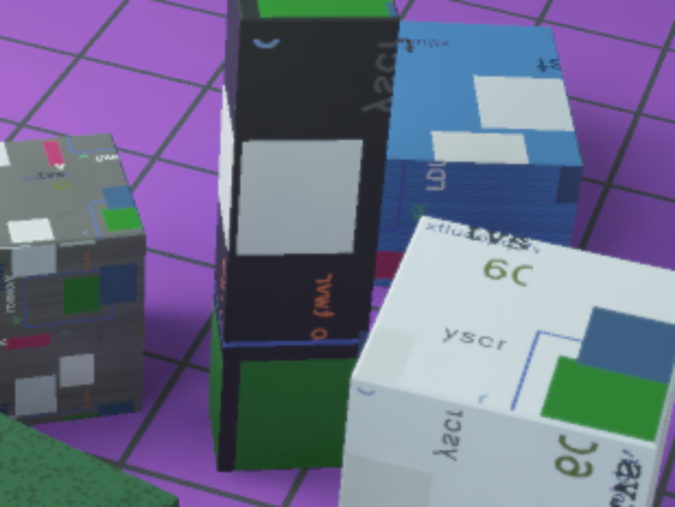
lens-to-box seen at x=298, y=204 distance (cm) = 70
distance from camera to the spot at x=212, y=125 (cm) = 93
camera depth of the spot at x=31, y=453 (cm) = 71
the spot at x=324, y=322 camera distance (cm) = 73
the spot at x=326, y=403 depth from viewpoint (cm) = 75
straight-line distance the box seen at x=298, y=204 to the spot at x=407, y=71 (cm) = 18
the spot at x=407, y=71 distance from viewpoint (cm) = 87
